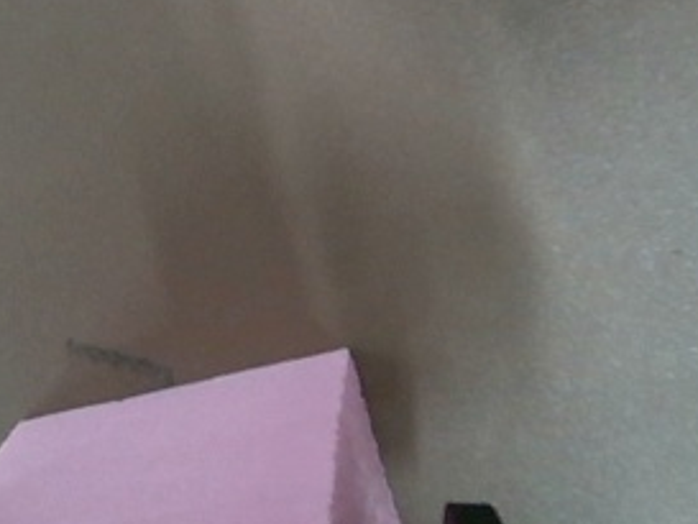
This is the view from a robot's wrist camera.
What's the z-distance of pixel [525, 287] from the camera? 16.7 cm
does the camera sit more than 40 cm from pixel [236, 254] no
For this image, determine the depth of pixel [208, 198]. 16.5 cm
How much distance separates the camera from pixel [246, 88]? 15.9 cm
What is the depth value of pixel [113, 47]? 15.7 cm
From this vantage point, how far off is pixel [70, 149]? 16.3 cm
